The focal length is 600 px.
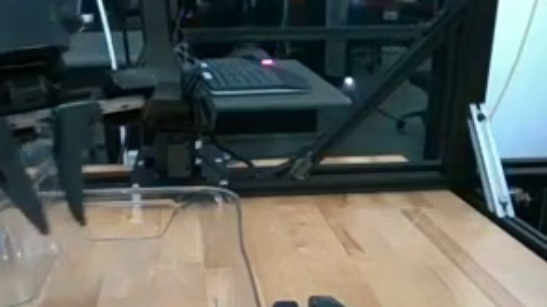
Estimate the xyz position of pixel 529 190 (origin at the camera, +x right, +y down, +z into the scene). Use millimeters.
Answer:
(342, 52, 827)

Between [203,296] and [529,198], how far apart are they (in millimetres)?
525

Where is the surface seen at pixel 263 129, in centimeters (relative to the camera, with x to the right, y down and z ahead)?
(-2.0, -4.1, 109.7)

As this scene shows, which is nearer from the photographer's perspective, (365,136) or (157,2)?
(157,2)

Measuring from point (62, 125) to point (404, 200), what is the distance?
488 millimetres

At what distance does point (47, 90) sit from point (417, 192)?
20.85 inches

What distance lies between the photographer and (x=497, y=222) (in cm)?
70.6

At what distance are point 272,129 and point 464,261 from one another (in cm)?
56.6

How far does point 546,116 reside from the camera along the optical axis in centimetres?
253.8

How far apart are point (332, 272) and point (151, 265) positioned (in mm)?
167

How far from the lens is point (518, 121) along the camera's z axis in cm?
256.5

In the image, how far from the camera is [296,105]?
109.3cm

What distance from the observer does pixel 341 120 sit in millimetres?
810

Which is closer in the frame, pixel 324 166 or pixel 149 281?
pixel 149 281

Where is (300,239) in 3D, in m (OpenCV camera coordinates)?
(0.028, 0.091, 0.633)

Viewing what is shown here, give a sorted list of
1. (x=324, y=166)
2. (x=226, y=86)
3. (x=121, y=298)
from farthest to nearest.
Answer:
(x=226, y=86), (x=324, y=166), (x=121, y=298)

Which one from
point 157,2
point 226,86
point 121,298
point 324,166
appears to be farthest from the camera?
point 226,86

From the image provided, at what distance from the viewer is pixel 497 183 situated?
72.6 cm

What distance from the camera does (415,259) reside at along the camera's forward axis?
23.01 inches

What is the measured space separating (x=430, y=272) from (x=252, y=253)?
170 mm

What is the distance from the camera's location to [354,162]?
0.854 metres

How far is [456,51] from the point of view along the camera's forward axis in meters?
0.760

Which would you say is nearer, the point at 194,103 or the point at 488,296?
the point at 488,296
